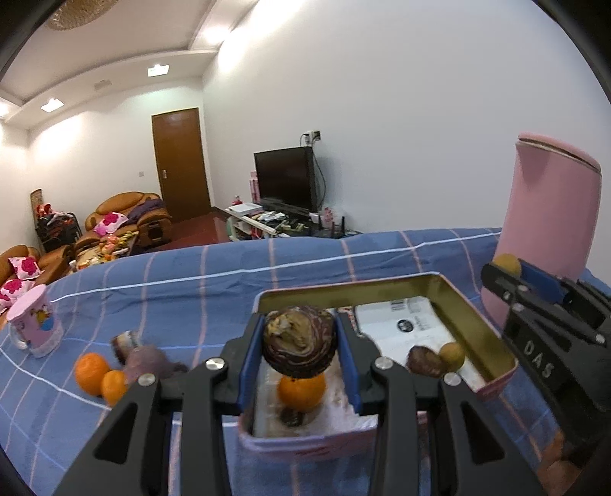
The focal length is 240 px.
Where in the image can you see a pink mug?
(34, 322)

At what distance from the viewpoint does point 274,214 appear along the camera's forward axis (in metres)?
1.82

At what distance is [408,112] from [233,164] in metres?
2.53

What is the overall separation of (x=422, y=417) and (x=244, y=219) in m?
1.96

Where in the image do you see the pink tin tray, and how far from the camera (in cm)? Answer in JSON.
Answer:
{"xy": [477, 324], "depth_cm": 16.0}

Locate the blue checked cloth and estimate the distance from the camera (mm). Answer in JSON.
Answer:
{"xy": [191, 290], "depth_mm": 265}

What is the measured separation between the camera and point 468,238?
0.28 metres

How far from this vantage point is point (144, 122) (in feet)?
9.51

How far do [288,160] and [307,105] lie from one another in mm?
448

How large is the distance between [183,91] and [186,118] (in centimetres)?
58.8

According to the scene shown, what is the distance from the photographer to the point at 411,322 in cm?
22.8

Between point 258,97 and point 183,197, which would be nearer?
point 258,97

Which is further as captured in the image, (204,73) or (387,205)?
(204,73)

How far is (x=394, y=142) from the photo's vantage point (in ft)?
3.35

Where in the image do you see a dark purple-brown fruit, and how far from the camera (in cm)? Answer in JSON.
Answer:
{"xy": [300, 342], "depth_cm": 10.0}

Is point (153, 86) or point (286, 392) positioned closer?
point (286, 392)

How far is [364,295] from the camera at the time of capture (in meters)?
0.24

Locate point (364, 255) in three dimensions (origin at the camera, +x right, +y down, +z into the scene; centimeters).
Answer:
(8.0, -0.7, 27.7)

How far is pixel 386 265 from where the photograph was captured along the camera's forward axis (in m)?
0.27

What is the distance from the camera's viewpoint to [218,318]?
252 mm

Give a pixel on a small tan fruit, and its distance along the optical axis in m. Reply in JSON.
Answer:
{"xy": [453, 355], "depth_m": 0.155}

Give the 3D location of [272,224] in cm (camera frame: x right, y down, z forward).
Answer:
(-18.2, -25.7, 165.3)

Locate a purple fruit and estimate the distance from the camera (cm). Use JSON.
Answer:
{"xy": [149, 361], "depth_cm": 15.1}
